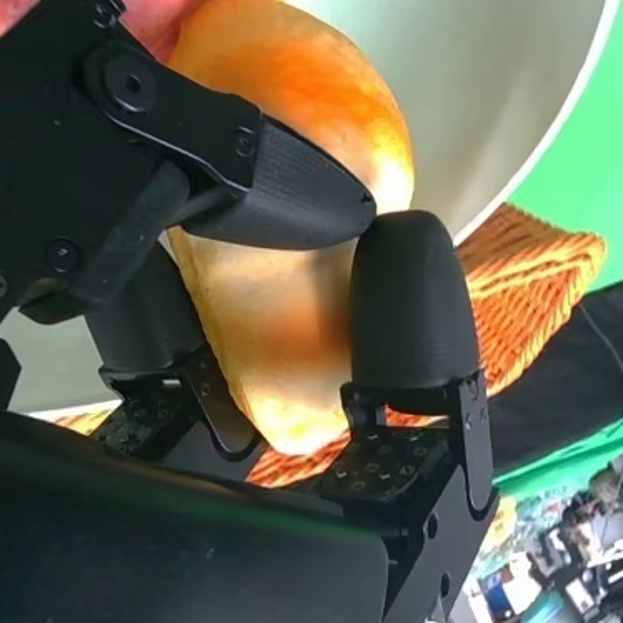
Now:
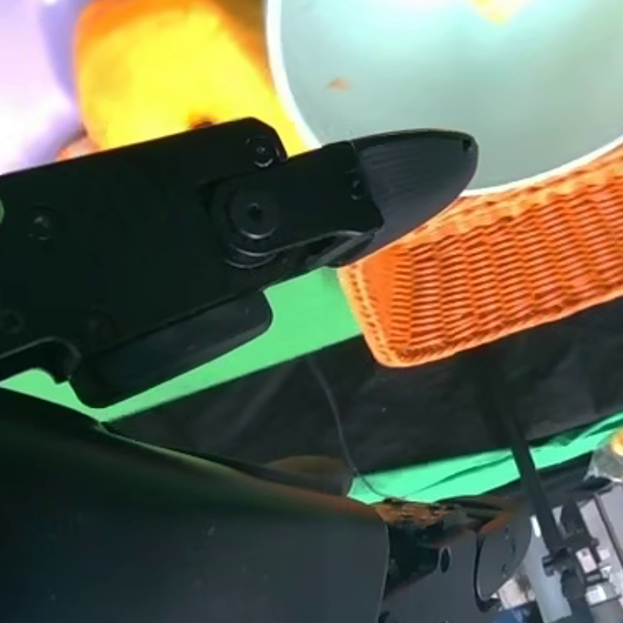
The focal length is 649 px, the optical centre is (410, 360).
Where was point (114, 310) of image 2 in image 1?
on the gripper
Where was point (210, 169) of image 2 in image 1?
on the gripper
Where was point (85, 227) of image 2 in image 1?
on the gripper
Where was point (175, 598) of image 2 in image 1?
on the gripper
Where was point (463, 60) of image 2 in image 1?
hidden
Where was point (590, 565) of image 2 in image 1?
out of view
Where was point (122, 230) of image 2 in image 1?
on the gripper
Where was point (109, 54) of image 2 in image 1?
out of view
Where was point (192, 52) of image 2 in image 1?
out of view
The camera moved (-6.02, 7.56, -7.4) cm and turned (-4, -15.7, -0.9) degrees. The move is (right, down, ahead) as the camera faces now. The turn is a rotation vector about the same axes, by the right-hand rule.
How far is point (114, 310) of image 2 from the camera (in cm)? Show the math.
In image 1: it moves with the camera, so can't triangulate
Estimated depth ≈ 6.8 cm
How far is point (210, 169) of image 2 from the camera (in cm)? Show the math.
In image 1: it moves with the camera, so can't triangulate
Estimated depth ≈ 7.8 cm
